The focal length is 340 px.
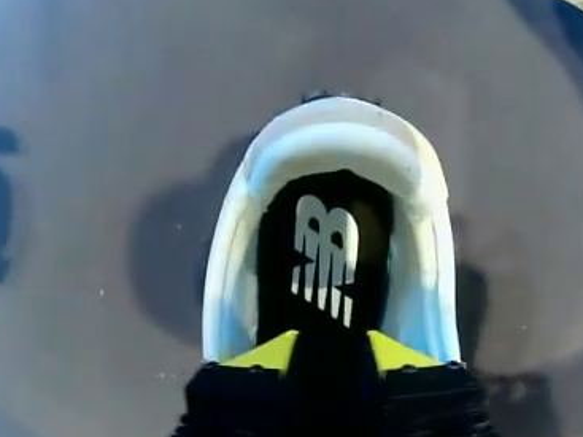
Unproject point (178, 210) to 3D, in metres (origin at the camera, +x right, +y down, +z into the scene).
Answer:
(-0.068, -0.004, 0.194)

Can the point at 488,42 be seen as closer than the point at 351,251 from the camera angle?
No

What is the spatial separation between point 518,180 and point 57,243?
32.0 centimetres

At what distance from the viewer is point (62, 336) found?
7.93 inches

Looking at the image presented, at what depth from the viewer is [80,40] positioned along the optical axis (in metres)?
0.20

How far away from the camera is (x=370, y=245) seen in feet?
0.45

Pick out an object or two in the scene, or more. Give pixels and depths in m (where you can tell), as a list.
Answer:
- white laced shoe (424, 229)
- black insole (324, 269): 0.141 m

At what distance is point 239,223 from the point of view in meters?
0.11

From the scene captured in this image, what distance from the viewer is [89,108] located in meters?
0.20

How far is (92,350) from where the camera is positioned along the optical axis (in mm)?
200

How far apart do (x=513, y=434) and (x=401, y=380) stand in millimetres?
221

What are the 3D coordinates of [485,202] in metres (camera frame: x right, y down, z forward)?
(0.119, -0.009, 0.183)

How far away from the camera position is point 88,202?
197mm

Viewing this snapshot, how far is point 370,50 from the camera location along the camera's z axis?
0.607 feet

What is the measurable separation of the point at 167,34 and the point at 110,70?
4.8 cm

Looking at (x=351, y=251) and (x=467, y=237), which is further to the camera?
(x=467, y=237)

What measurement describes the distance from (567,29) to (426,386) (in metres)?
0.29
